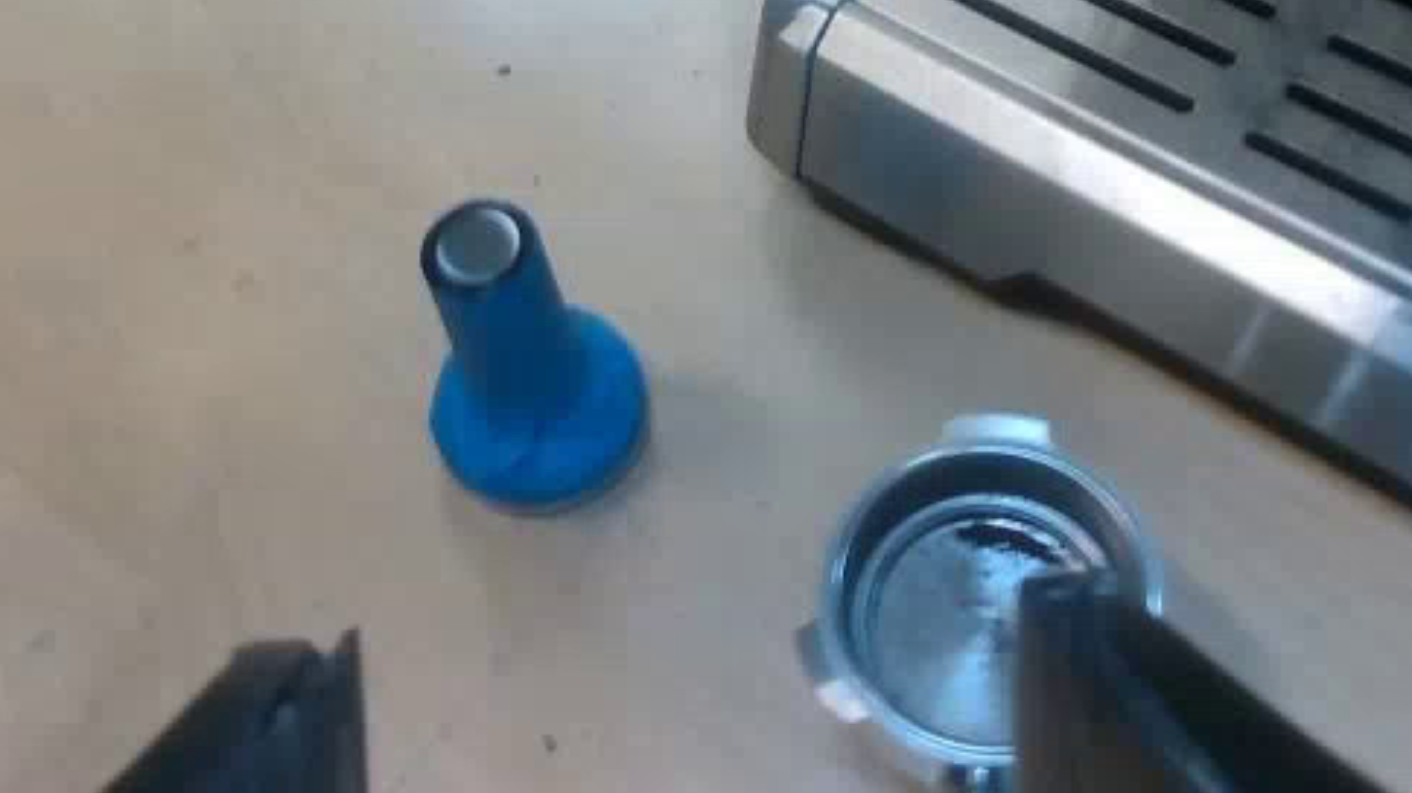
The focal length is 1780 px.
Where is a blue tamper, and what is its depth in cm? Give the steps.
Position in the image: (532, 371)
Edges: (443, 358), (633, 347)
Size in the image = √((633 - 443)² + (358 - 347)²) = 190 px
Physical size ≈ 4.4 cm
Distance = focal length · physical size / size in the image = 1780 · 4.4 / 190 = 41.2 cm
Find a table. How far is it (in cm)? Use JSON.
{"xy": [45, 190], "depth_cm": 48.4}
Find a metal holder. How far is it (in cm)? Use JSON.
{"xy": [978, 596], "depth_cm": 33.0}
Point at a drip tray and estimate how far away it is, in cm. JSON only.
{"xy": [1270, 42], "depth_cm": 37.8}
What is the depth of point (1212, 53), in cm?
37.9
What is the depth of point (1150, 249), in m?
0.363
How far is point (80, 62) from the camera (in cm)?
50.9
